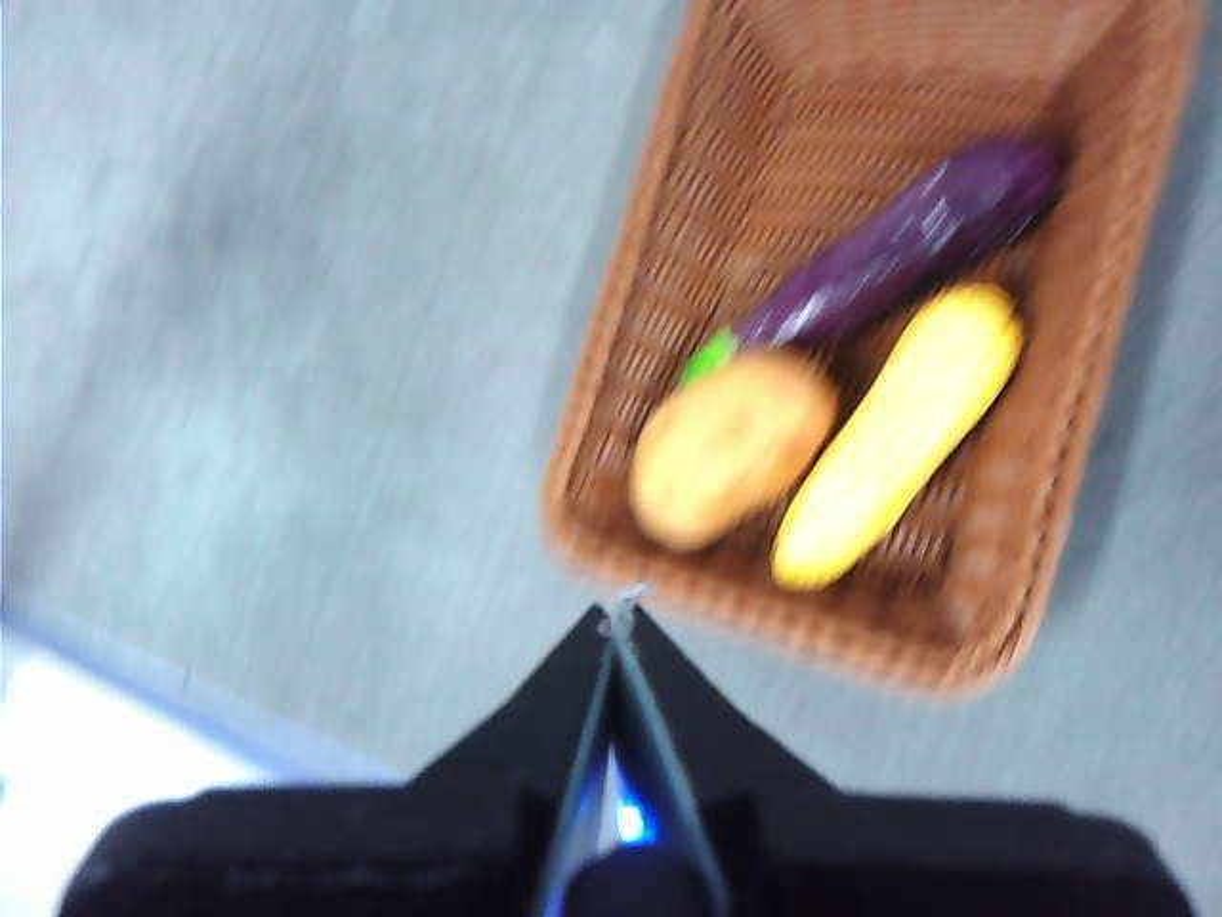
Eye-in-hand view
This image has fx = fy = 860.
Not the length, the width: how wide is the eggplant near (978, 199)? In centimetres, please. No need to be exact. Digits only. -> 3
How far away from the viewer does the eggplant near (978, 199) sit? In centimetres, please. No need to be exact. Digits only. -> 33
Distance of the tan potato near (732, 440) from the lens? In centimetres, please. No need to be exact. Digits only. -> 33
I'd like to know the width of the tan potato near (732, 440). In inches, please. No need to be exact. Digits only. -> 2
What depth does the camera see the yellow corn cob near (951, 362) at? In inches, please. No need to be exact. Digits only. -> 13
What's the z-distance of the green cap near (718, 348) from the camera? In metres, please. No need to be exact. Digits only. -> 0.38
